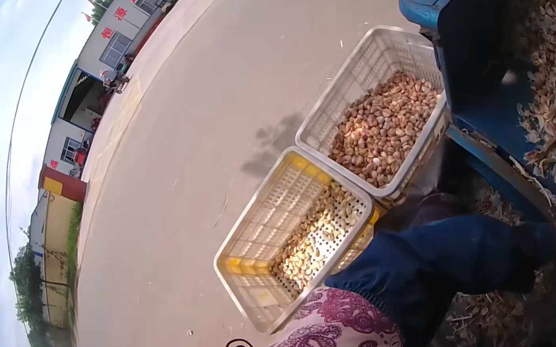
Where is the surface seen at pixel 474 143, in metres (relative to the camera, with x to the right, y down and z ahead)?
(0.392, -0.065, 0.371)

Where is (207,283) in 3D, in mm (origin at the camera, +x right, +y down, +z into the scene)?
(-448, 675, 1353)

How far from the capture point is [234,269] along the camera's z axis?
0.899 metres

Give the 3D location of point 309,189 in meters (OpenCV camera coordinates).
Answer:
(0.127, 0.063, 0.965)

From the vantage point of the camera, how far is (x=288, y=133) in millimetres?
1314

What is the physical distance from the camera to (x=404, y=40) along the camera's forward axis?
69.1 cm

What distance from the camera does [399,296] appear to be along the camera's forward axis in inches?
6.29

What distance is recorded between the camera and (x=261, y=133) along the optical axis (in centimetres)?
144.9

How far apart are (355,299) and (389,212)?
413 millimetres

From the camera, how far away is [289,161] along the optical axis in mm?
814

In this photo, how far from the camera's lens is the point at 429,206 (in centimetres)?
31.4

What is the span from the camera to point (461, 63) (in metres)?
0.352

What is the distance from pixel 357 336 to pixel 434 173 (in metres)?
0.521

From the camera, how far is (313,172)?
3.093 ft

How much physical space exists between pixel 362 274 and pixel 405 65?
941 mm
